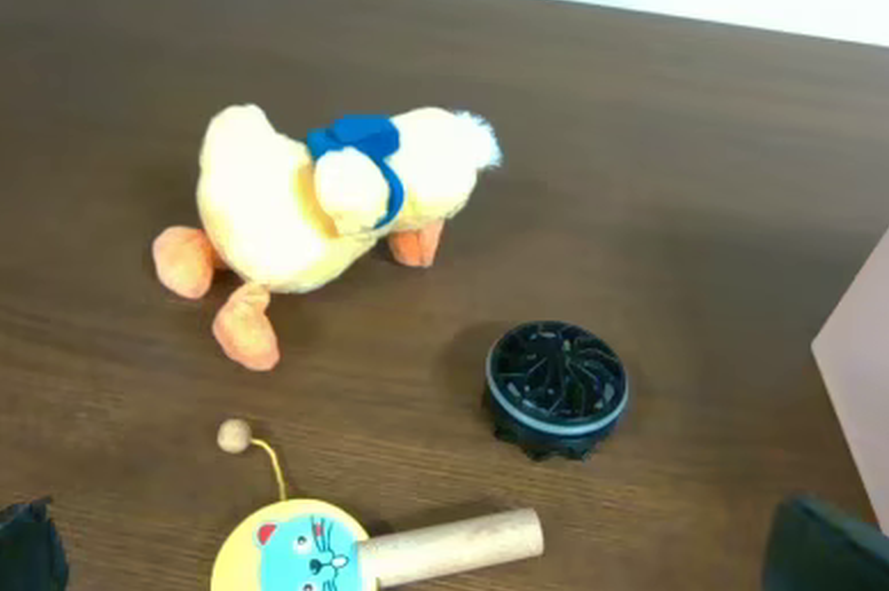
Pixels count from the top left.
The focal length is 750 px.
> Set the gripper width for the black wheel: how wide is it? Give it in mm. Answer in a sentence.
A gripper closing on the black wheel needs an opening of about 51 millimetres.
> Tell me: the yellow cat-face rattle or the yellow duck, which is nearer the camera? Answer in a sentence.
Of the yellow cat-face rattle and the yellow duck, the camera is closer to the yellow cat-face rattle.
> The black wheel — depth? Give it in mm. Answer in a sentence.
In this image, the depth of the black wheel is roughly 269 millimetres.
